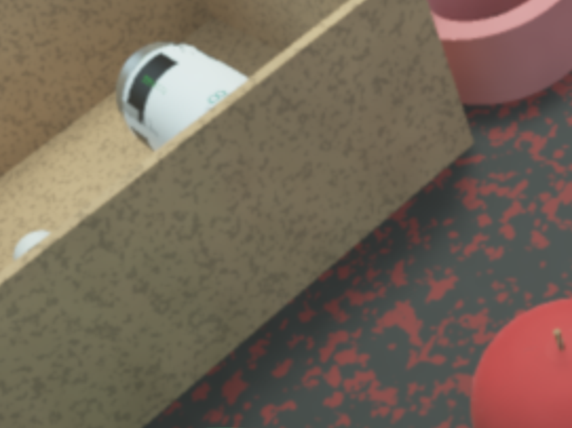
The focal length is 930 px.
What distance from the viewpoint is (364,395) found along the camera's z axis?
0.441 meters

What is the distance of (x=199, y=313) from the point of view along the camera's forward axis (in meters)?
0.475

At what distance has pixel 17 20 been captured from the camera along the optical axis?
26.46 inches

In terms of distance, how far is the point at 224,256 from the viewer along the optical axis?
0.469 metres
